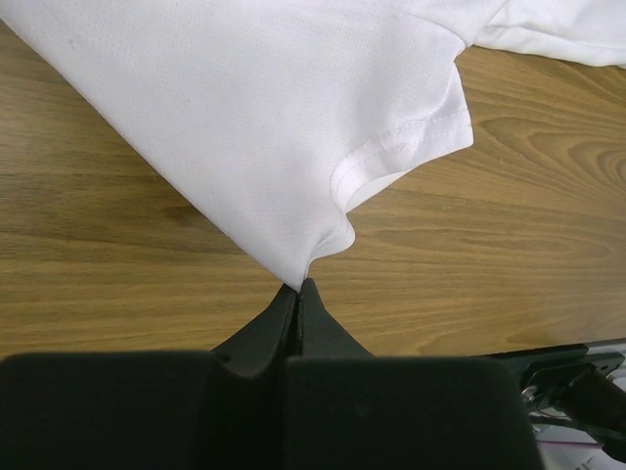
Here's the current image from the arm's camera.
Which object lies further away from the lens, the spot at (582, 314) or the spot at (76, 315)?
the spot at (582, 314)

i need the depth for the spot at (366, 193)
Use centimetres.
~19.6 centimeters

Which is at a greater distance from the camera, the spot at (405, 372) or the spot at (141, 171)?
the spot at (141, 171)

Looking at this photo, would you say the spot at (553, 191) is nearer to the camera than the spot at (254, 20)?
no

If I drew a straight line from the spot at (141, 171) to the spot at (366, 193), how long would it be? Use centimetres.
~10.5 centimeters

